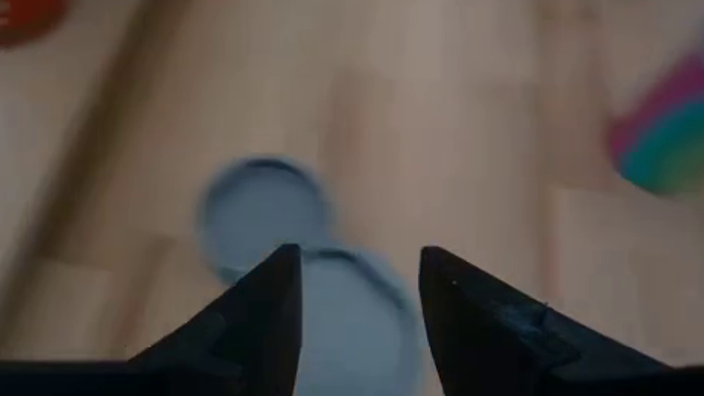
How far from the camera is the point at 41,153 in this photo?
0.211 metres

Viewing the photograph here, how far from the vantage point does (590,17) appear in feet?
1.260

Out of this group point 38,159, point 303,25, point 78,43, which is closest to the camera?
point 38,159

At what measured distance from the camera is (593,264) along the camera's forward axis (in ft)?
0.931

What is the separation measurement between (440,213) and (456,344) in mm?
202

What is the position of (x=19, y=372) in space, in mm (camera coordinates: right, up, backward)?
(-24, -12, -34)

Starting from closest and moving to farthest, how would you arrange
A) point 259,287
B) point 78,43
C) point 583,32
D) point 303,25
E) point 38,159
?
point 259,287
point 38,159
point 78,43
point 303,25
point 583,32

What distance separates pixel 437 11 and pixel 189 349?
0.350m

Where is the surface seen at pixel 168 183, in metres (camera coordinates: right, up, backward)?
(-0.101, 0.008, -0.265)

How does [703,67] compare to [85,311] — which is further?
[703,67]

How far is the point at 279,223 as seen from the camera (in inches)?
9.25

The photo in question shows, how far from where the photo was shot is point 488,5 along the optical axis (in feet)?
1.228

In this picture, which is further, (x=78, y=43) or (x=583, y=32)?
(x=583, y=32)

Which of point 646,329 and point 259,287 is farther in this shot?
point 646,329

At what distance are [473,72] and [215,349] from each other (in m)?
0.314

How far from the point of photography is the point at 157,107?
0.943ft

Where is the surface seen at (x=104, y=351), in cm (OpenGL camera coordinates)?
(-11.5, -7.1, -22.1)

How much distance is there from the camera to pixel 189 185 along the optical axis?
0.874 ft

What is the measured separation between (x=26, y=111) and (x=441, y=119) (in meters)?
0.230

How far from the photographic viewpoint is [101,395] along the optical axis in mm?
33

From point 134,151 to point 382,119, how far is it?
0.487ft

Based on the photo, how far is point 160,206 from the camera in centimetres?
25.8

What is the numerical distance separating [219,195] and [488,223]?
0.495ft
